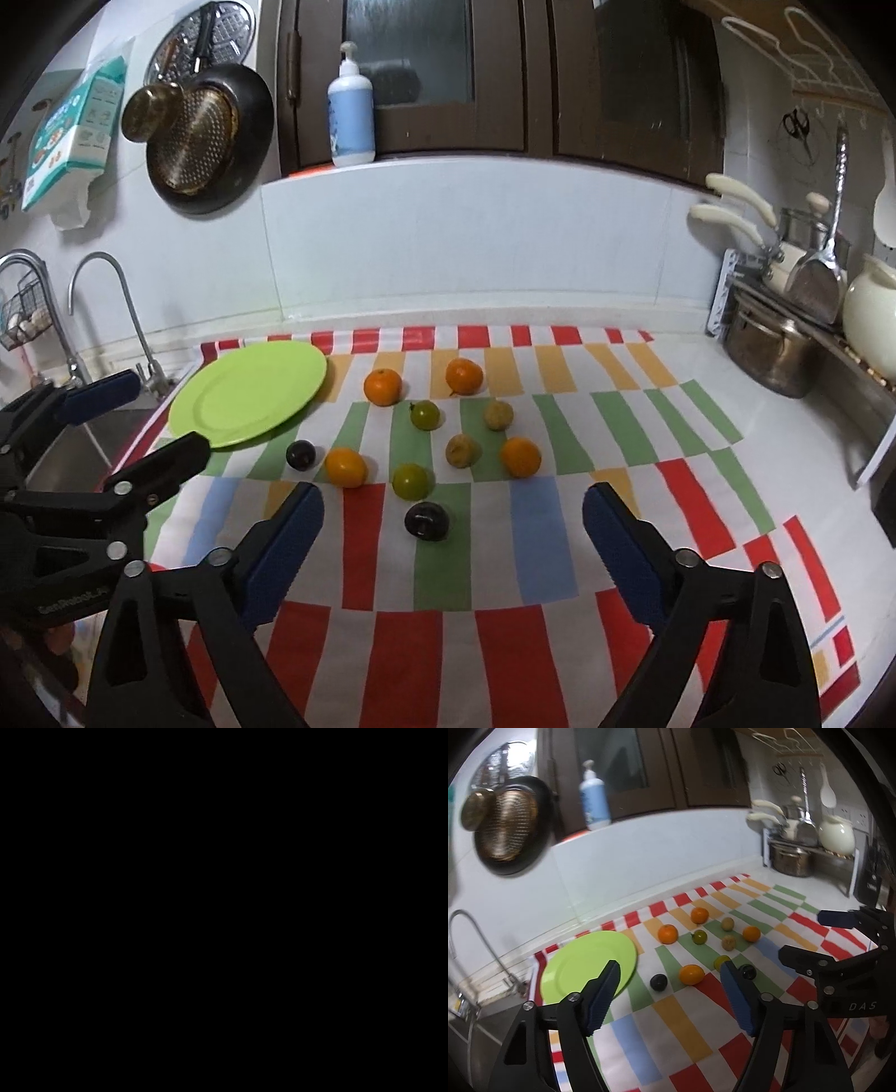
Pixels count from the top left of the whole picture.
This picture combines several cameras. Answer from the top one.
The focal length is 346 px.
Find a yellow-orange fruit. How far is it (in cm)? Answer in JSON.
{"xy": [346, 467], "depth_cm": 25.7}
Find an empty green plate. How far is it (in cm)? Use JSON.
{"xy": [247, 394], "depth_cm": 37.0}
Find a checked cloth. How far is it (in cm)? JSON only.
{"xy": [538, 538], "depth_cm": 22.6}
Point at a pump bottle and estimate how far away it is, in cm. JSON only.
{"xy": [351, 112], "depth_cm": 31.9}
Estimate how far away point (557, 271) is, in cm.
45.8
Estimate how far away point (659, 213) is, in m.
0.404
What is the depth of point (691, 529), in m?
0.211
